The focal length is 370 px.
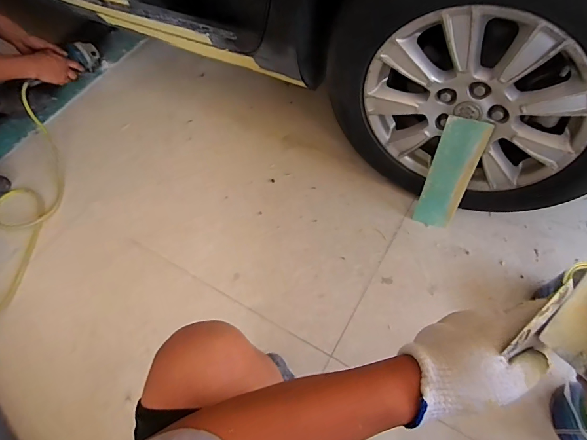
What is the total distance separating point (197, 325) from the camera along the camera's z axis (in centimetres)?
43.0

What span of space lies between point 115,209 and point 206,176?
27.4cm

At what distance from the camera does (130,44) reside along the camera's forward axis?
1.48 meters

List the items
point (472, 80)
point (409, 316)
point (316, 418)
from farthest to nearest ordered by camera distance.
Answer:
point (409, 316) → point (472, 80) → point (316, 418)

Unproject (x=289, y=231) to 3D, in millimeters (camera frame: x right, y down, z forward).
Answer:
(-7, 32, 1029)

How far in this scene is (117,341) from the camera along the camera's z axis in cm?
92.5

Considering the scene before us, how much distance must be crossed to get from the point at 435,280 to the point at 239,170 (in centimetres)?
65.8

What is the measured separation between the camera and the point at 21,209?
1129 millimetres

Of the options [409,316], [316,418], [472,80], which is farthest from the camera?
[409,316]

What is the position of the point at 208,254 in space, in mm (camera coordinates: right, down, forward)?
(-224, 92, 1014)

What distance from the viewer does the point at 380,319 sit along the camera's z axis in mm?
885

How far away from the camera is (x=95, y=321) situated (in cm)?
94.9

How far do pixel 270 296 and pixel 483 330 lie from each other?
2.236 ft

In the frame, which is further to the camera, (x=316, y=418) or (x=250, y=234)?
(x=250, y=234)

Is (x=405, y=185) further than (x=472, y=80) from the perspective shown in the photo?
Yes

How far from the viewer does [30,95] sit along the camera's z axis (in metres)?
1.26

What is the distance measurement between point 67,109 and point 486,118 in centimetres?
129.6

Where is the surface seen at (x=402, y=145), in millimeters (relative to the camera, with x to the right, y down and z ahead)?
(282, -191, 924)

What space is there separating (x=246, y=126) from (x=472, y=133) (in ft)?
2.36

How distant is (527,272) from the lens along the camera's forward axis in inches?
36.63

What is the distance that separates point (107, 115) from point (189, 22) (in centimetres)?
53.3

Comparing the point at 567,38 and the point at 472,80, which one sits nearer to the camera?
the point at 567,38

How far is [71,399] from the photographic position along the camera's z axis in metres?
0.87
